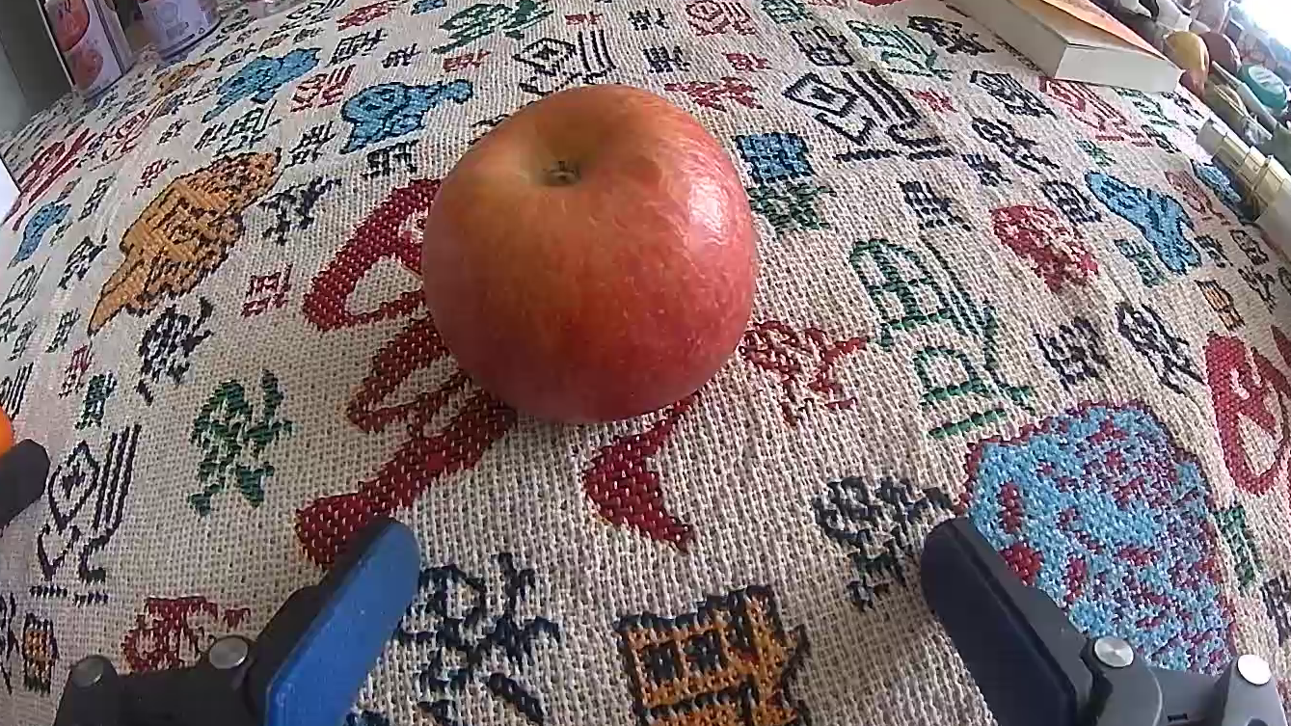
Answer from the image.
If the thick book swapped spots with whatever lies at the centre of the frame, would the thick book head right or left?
left
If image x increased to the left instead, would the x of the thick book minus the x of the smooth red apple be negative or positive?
negative
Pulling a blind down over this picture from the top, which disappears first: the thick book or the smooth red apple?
the thick book
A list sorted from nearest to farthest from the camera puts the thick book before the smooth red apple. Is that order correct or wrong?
wrong
